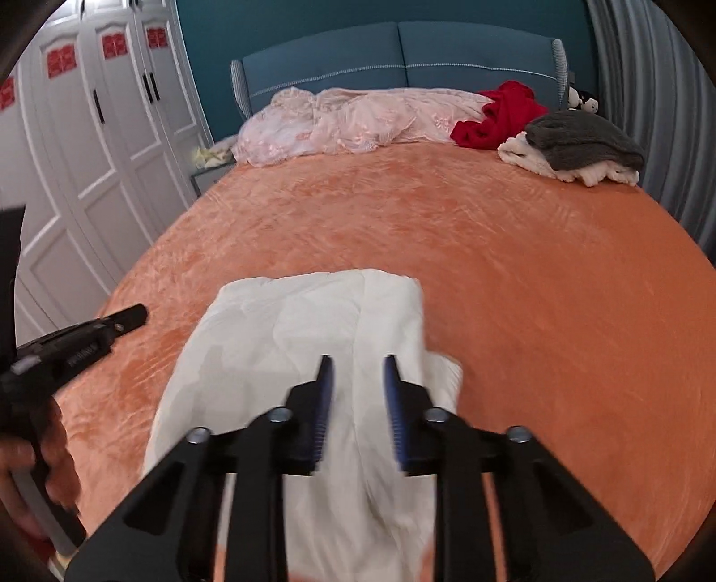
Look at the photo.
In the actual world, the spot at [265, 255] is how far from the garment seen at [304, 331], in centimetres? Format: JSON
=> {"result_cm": 33.9}
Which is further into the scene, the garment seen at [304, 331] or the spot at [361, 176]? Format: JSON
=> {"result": "spot at [361, 176]"}
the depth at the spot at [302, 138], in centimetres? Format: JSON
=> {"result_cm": 100.9}
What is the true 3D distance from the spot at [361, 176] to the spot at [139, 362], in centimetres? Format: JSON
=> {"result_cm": 71.2}
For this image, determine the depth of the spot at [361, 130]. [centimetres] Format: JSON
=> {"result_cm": 93.9}
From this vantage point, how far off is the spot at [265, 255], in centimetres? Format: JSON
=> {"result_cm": 52.3}
